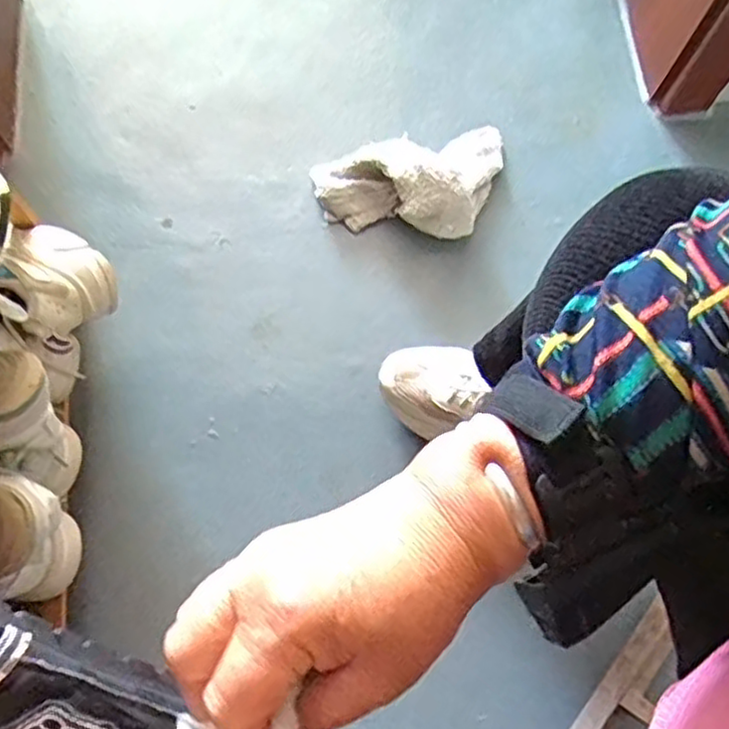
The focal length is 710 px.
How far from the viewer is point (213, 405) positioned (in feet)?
2.61

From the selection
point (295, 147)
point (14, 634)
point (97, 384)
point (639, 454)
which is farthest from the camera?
point (295, 147)

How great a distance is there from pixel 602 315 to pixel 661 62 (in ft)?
2.56

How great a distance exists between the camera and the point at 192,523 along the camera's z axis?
2.478ft

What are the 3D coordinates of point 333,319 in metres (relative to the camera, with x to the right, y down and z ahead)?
(-0.037, -0.053, 0.832)

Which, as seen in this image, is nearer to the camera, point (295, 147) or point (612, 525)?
point (612, 525)

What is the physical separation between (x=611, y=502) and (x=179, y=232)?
69.2cm

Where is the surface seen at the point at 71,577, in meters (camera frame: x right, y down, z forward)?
(-0.289, 0.210, 0.701)

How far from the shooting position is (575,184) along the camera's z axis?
0.87 meters

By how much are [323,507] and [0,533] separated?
1.043 ft

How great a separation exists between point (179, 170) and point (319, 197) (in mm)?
179

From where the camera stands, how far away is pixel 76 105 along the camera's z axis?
892 mm

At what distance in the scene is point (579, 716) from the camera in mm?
709

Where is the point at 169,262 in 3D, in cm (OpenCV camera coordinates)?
(-23.0, -12.0, 83.8)

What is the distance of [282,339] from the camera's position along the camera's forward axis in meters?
0.82

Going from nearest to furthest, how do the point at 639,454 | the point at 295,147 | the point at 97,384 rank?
the point at 639,454
the point at 97,384
the point at 295,147

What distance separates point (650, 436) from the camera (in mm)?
270

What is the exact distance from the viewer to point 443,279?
0.84 metres

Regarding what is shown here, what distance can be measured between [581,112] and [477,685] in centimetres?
68.4

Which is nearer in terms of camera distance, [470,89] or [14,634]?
[14,634]

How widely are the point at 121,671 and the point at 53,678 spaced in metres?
0.03

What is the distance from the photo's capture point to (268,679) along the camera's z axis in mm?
244
